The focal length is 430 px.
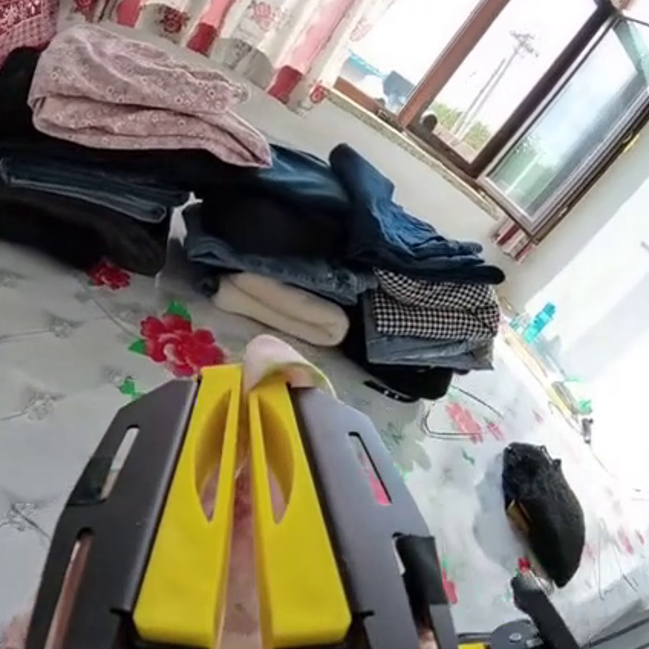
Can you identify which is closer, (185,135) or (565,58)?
(185,135)

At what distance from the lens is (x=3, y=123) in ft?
1.457

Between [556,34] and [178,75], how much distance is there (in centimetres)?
247.0

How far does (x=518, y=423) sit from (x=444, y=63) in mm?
1760

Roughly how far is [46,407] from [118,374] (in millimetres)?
116

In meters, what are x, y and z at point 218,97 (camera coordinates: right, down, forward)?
(-0.140, -0.327, 0.558)

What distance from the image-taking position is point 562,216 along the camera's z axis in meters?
2.027

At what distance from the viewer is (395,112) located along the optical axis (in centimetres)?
211.8

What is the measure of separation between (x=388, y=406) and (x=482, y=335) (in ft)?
0.789

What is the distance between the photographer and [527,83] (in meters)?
2.147

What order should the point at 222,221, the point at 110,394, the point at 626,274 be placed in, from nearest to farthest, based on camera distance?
1. the point at 110,394
2. the point at 222,221
3. the point at 626,274

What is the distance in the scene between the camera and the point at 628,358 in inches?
73.40

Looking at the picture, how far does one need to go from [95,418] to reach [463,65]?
2.417m

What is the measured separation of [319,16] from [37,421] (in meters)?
1.750

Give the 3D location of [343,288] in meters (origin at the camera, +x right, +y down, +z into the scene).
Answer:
(0.035, -0.065, 0.775)

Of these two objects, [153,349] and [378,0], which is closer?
[153,349]

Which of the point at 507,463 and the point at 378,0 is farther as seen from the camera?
the point at 378,0

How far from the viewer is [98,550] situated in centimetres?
6.1

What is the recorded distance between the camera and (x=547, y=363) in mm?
2054

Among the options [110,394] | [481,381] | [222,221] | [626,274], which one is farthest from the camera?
[626,274]

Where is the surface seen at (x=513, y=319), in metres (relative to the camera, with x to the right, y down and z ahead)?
(1.011, -0.044, 2.213)

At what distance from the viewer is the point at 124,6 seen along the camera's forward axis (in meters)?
1.221

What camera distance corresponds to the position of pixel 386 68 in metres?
1.987
